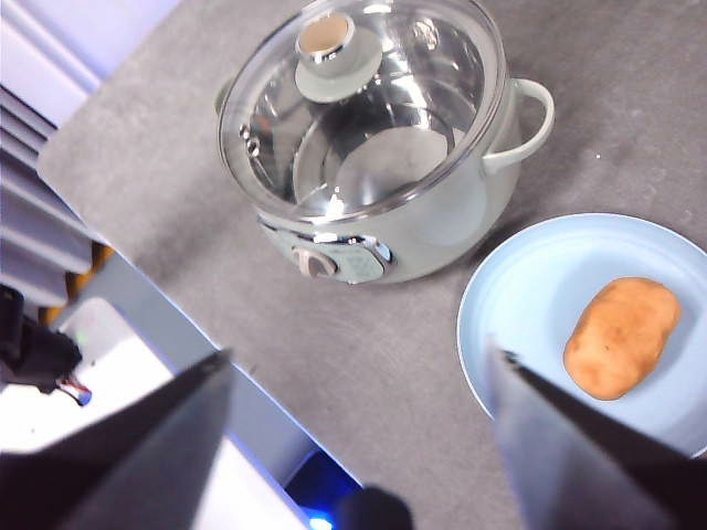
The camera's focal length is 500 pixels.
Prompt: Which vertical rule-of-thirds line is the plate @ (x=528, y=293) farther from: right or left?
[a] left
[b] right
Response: a

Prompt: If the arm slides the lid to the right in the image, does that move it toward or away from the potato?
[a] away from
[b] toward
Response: b

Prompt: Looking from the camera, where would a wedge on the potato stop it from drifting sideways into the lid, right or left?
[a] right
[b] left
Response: b

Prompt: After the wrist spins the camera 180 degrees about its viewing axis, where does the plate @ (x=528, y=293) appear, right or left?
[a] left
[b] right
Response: a

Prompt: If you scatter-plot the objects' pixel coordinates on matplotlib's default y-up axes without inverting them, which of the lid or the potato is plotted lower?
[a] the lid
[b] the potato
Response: a

